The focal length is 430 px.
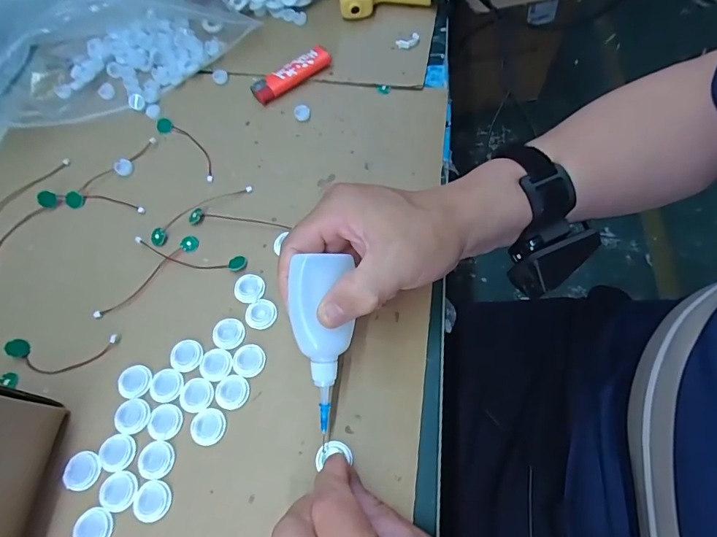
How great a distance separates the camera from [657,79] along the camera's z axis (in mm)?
324

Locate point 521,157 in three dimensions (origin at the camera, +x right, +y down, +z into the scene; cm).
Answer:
(11.3, -7.7, 29.6)

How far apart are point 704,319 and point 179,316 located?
0.380m

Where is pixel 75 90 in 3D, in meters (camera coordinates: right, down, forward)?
(-0.277, -0.174, 0.418)

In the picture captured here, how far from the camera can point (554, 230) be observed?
30.7 centimetres

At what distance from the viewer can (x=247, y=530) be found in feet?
0.855

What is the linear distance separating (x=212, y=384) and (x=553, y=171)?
276 mm

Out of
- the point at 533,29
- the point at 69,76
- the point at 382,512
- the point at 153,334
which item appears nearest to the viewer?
the point at 382,512

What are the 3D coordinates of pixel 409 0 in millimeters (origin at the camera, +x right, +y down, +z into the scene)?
(53, -281, 448)

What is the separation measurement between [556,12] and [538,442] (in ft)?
3.726

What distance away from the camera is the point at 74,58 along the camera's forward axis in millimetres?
429

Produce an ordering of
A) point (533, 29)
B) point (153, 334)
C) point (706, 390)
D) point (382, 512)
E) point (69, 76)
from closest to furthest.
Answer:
point (382, 512)
point (706, 390)
point (153, 334)
point (69, 76)
point (533, 29)

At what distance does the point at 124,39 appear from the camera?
434mm

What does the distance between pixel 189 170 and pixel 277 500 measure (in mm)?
277

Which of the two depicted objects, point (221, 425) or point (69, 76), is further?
point (69, 76)

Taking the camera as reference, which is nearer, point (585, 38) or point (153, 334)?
point (153, 334)

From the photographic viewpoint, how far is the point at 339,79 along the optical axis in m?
0.415

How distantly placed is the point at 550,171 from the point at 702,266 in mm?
1099

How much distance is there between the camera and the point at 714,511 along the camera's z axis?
0.246 meters

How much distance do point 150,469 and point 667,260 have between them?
4.047ft

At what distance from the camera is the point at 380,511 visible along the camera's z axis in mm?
242

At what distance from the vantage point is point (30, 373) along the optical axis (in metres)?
0.309

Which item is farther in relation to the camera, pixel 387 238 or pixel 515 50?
pixel 515 50
